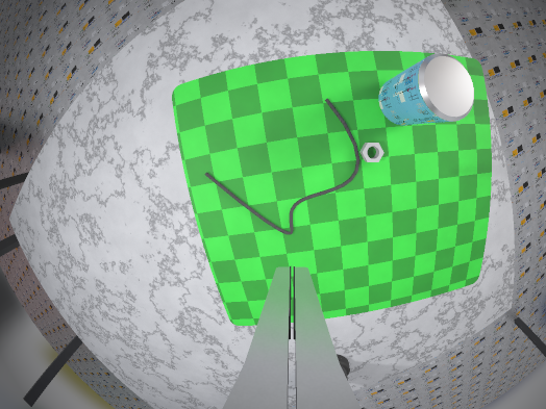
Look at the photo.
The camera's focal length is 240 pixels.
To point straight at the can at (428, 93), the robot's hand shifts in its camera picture up.
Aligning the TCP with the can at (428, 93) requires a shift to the right.
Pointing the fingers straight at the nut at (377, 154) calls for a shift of 11cm to the right and 4cm up.
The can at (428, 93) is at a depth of 17cm.
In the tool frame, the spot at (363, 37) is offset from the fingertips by 9cm to the right, 20cm up and 22cm forward.
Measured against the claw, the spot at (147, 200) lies left.
